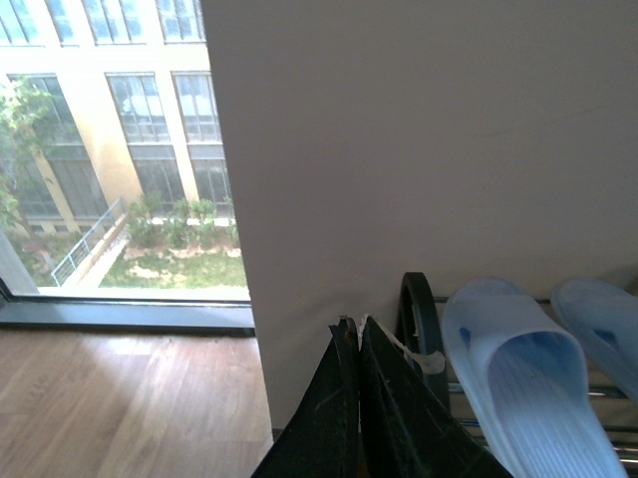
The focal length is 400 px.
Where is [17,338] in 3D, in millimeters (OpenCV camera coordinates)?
(-817, 253, 1070)

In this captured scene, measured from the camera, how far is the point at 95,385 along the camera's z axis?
936 millimetres

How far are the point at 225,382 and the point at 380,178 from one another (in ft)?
2.38

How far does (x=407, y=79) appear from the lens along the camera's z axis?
34.6 centimetres

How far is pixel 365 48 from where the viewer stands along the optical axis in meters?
0.33

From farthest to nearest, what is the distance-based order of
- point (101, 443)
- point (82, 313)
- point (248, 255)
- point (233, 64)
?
point (82, 313)
point (101, 443)
point (248, 255)
point (233, 64)

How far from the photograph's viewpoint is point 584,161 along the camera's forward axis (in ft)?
1.27

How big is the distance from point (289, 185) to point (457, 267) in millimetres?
217

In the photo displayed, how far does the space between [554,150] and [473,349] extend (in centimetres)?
20.8

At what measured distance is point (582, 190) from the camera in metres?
0.41

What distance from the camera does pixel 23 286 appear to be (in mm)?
1154

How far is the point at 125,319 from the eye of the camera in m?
1.10

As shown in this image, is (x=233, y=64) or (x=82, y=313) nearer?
(x=233, y=64)

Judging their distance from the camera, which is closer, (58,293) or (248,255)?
(248,255)

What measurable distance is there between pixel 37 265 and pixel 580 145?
1299 mm

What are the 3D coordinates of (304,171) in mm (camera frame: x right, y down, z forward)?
(-14, -73, 401)

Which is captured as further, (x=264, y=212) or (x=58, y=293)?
(x=58, y=293)

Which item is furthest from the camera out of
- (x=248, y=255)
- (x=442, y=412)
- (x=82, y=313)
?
(x=82, y=313)

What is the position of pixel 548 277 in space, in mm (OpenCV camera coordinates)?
(275, 39, 471)

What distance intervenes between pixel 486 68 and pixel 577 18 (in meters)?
0.07

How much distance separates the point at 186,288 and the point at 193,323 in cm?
11.9

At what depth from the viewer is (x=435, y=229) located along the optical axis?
436 millimetres

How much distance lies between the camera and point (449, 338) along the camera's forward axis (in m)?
0.38
